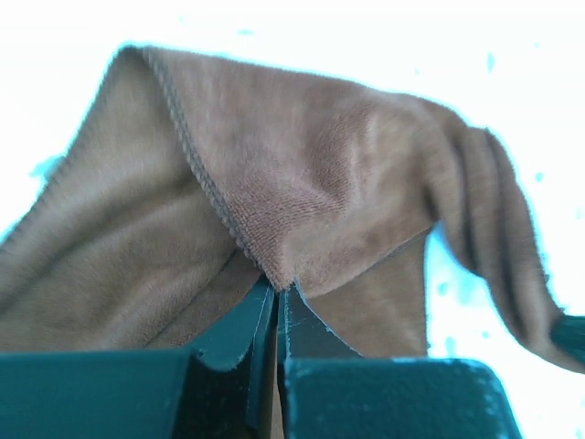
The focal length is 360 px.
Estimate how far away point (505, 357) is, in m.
0.27
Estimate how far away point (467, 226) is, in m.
0.21
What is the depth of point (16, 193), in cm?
14.6
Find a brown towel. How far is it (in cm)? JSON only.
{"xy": [325, 178], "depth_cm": 16.8}
